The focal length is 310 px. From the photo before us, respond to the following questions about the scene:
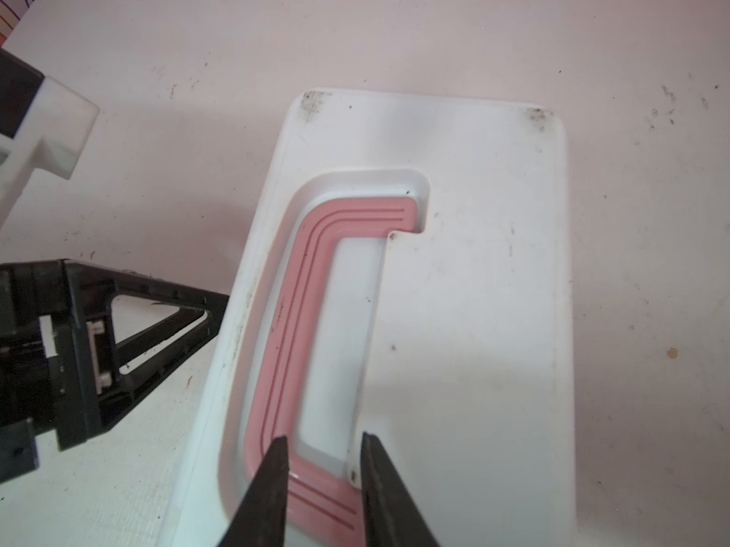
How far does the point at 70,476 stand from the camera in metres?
0.213

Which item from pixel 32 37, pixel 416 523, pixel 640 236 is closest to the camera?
pixel 416 523

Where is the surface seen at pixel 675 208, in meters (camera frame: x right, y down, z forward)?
(0.243, -0.048, 0.289)

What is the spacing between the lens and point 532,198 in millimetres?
147

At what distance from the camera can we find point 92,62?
362mm

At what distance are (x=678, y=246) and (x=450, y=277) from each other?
24.9cm

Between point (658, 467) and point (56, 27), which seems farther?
point (56, 27)

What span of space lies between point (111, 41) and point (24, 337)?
0.470 meters

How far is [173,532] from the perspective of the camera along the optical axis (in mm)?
110

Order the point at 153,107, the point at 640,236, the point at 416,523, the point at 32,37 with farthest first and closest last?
the point at 32,37
the point at 153,107
the point at 640,236
the point at 416,523

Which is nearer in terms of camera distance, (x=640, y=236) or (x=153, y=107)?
(x=640, y=236)

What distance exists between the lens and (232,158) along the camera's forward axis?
0.309 meters

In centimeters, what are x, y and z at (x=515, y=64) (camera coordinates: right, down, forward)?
(14.9, -19.9, 34.4)

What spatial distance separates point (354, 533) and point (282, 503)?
0.052m

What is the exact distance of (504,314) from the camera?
0.131m

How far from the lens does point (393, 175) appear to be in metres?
0.153

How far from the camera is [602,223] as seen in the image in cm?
28.5

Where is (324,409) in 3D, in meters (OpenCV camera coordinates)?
(-0.018, 0.054, 0.132)

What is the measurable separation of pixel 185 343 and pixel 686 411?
1.047 feet

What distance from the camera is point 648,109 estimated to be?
32.2cm

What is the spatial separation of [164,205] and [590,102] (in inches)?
16.52

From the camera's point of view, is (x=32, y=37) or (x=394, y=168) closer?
(x=394, y=168)

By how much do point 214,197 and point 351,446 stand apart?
10.40 inches
